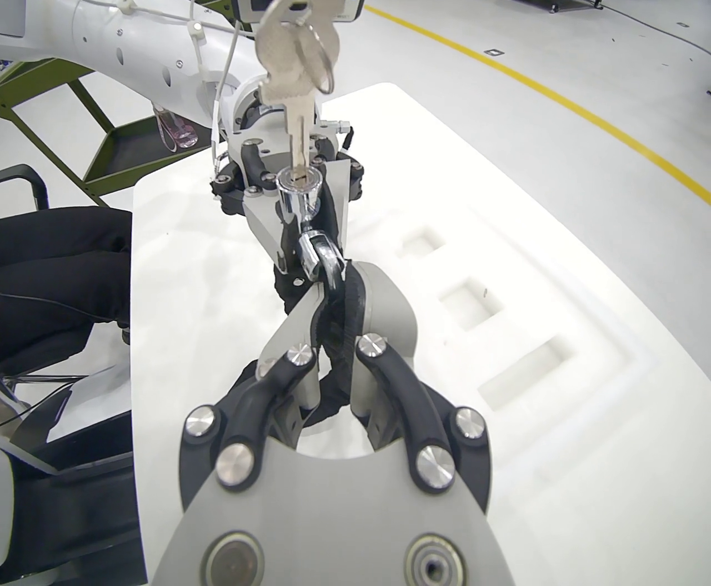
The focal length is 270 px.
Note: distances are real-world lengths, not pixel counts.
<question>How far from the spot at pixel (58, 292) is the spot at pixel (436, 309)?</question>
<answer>686 mm.</answer>
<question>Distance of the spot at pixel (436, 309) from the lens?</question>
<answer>280 mm.</answer>
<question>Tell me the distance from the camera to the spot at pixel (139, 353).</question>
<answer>344 mm.</answer>
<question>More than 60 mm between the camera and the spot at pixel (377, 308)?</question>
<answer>Yep.</answer>
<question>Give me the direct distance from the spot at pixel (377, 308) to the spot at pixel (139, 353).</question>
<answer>382 mm.</answer>
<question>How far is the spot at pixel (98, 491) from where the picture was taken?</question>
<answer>502 mm.</answer>
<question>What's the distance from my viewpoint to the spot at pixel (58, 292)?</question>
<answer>486 mm.</answer>
